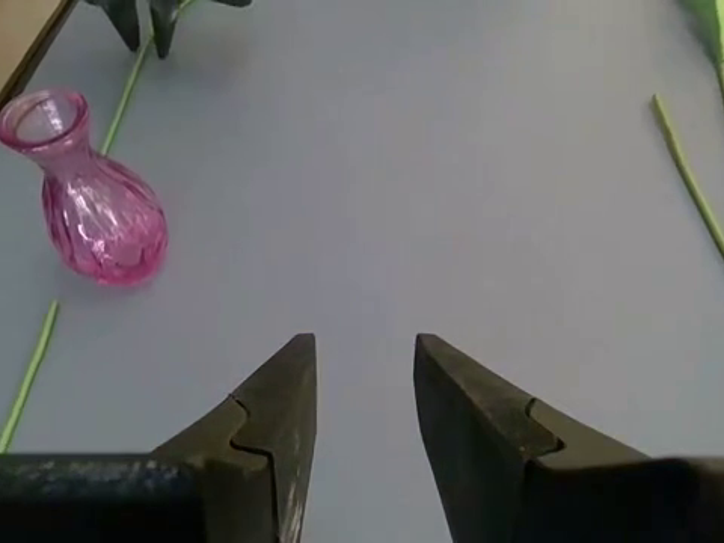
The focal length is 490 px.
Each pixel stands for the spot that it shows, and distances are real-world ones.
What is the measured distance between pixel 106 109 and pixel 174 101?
51mm

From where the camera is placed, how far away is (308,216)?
1.030 ft

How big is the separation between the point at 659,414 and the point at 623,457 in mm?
240

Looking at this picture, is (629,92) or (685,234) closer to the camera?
(685,234)

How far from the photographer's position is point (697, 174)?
0.351 m

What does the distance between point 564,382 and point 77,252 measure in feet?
0.859

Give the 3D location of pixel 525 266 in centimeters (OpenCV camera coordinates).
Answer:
(9.8, -0.3, 30.4)

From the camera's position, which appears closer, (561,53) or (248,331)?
(248,331)

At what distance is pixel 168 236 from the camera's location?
30.0 cm

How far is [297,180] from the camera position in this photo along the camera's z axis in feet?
1.080

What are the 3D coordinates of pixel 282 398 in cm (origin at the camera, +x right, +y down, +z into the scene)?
(-1.2, 1.9, 7.3)

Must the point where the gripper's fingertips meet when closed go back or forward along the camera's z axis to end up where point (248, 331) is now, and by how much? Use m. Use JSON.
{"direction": "forward", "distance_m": 0.161}

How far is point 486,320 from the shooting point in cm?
28.3

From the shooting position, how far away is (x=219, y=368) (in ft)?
0.848

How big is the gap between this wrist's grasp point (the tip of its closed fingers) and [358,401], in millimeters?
153

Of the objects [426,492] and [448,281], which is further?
[448,281]

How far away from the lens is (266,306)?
0.279 m

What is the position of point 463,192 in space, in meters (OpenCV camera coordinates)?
(0.067, -0.052, 0.332)

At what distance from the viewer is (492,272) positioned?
11.83 inches

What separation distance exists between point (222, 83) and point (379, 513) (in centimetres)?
32.2

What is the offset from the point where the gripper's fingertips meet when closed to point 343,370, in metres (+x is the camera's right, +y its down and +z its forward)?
(-0.012, 0.034, 0.153)

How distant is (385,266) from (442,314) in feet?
0.146

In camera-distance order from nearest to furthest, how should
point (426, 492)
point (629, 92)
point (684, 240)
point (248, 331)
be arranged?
point (426, 492) → point (248, 331) → point (684, 240) → point (629, 92)

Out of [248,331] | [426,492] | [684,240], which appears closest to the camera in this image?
[426,492]

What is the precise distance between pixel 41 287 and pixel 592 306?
32.4 centimetres

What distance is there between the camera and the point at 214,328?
0.886 ft

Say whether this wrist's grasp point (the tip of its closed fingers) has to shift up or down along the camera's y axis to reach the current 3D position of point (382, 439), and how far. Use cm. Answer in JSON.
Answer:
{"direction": "down", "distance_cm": 6.5}
